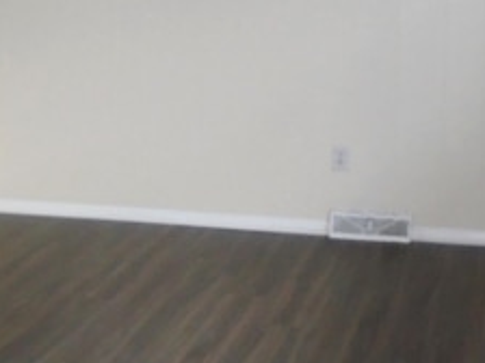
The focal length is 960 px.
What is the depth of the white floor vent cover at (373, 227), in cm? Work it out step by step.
Opposite edges: (327, 224), (411, 230)
True size ≈ 39.5 cm
Size in the image = √((411 - 327)² + (230 - 224)²) = 84 px
Depth = focal length · true size / size in the image = 960 · 39.5 / 84 = 451.4 cm
